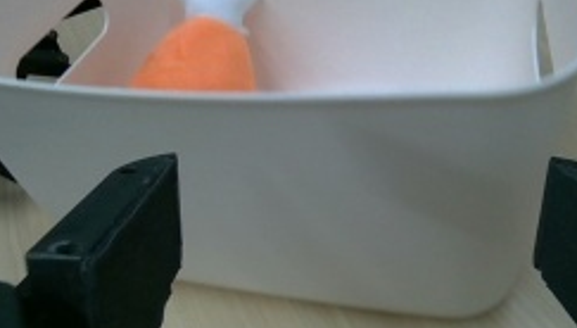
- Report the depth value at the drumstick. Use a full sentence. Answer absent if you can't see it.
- From where the picture was taken, the drumstick is about 302 mm away.
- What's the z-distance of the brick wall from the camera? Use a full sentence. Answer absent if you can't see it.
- absent
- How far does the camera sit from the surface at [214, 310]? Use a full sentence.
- In camera coordinates, the surface at [214, 310] has a depth of 275 mm.
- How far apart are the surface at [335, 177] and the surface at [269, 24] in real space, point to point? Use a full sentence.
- The direct distance between the surface at [335, 177] and the surface at [269, 24] works out to 198 mm.
